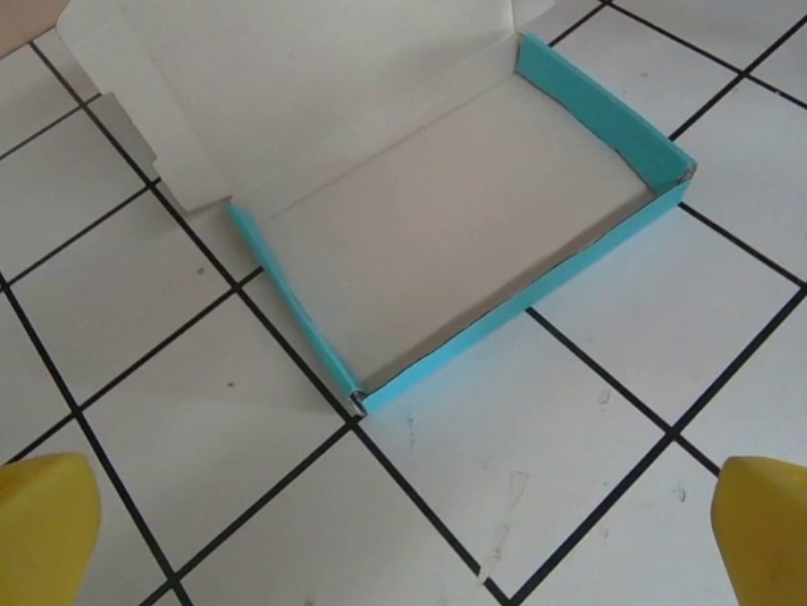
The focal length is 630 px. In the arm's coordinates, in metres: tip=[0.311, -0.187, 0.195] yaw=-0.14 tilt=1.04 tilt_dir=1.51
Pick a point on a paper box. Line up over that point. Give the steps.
Paper box: at (462, 232)
Where the gripper would land: (459, 598)
Error right in the image ≈ 0.010 m
Error up in the image ≈ 0.172 m
Image right, in the arm's axes = (cos(yaw), sin(yaw)) = (cos(-0.14), sin(-0.14)) = (0.990, -0.140)
Image up, in the arm's axes = (-sin(yaw), cos(yaw)) = (0.140, 0.990)
Move = error right × image right + error up × image up = 0.010 × (0.990, -0.140) + 0.172 × (0.140, 0.990) = (0.034, 0.169) m
New position = tip + move = (0.311, -0.187) + (0.034, 0.169) = (0.345, -0.018) m
Distance to move = √(0.034² + 0.169²) = 0.172 m
Lined up already (within 0.02 m)? 0.172 ≥ 0.02, so no
